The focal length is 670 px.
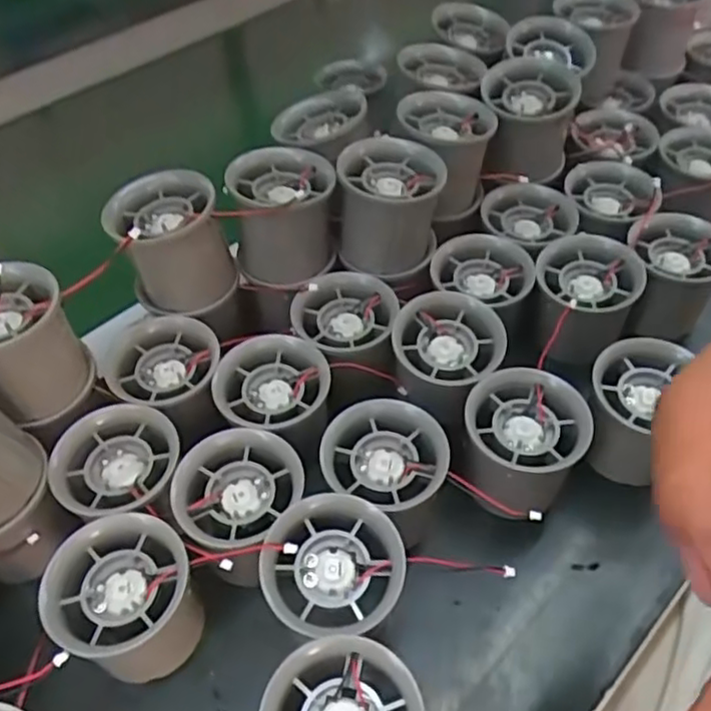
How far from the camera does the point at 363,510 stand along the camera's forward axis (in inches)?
10.99

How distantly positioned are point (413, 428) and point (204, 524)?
102 millimetres

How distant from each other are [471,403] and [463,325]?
0.168ft

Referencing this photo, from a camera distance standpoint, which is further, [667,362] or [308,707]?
[667,362]

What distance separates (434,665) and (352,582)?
0.063 meters

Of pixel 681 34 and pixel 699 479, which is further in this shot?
pixel 681 34

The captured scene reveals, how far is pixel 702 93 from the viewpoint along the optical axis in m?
0.484

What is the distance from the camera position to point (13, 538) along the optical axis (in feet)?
0.955

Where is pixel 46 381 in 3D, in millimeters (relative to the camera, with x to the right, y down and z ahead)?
(-140, 12, 304)

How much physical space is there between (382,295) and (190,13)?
0.869 metres

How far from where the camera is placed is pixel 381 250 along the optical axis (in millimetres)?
406

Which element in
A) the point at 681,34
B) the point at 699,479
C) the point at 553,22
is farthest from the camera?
the point at 681,34

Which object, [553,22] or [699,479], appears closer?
[699,479]

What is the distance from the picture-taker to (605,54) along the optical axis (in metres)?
0.458

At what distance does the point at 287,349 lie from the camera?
344mm

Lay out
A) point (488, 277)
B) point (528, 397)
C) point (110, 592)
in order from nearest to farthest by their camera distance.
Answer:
point (110, 592), point (528, 397), point (488, 277)

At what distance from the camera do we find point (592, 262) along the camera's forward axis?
37.6cm

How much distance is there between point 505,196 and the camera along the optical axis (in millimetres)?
406

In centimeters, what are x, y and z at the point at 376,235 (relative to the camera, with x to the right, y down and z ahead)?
(1.2, -7.1, 39.7)

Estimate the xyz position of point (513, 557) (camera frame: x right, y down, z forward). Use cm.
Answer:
(7.6, 9.7, 32.1)

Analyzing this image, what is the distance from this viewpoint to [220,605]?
0.302m

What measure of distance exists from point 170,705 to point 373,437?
0.142 metres

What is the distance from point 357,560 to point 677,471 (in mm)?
163
